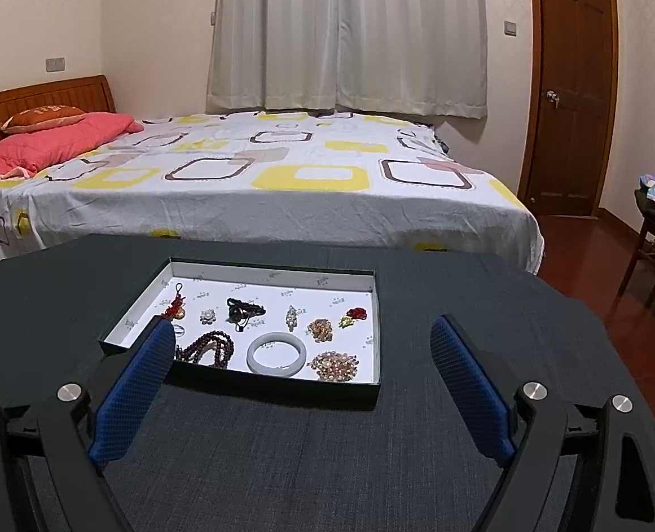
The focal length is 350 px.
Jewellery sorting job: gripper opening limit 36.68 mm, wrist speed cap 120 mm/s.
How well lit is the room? Fairly evenly lit, without harsh shadows
Give me the range from the camera to the dark fabric-covered table at (303, 454). A rough figure will do. Use a full sentence. The dark fabric-covered table at (303, 454) has a depth from the camera of 12 inches.
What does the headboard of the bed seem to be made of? Wood
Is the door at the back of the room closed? Yes, it looks closed.
How far is the red tassel charm at (175, 307) located from the spot at pixel (462, 504)? A rough figure will do. Use a full sentence. As the crow flies, the red tassel charm at (175, 307) to the spot at pixel (462, 504) is 17 inches.
Measure how far the dark fabric-covered table at (303, 454) and the spot at pixel (262, 108) are from each other. A rough figure will do. Reply in plain English. Straight-line distance, the dark fabric-covered table at (303, 454) to the spot at pixel (262, 108): 79 inches.
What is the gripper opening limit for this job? The gripper opening limit is 36.68 mm.
How far does the camera sit from the red tassel charm at (175, 307)? A rough figure will do. Use a full sentence. Along the camera's viewing axis, the red tassel charm at (175, 307) is 18 inches out.
